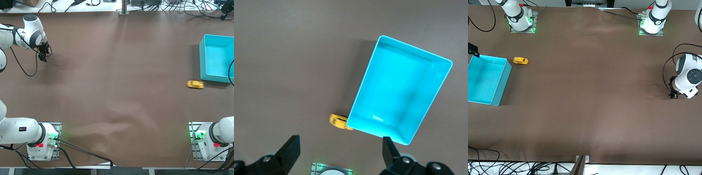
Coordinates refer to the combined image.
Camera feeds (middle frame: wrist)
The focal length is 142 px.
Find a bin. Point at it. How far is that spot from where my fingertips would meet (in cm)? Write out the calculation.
Where the fingertips would meet: pixel (342, 139), depth ≈ 16.4 cm
Bin: pixel (398, 83), depth ≈ 54.7 cm
Forward = object depth − fingertip depth = 54.7 − 16.4 = 38.3 cm
Right of the fingertips ≈ 19.2 cm
Down from the fingertips ≈ -7.7 cm
Straight-line distance = √(forward² + right² + down²) = √(38.3² + 19.2² + (-7.7)²) = 43.5 cm
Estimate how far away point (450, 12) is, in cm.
47.5
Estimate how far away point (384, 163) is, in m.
0.655
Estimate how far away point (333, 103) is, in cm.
58.0
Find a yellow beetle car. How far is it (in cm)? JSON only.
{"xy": [338, 121], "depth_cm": 56.1}
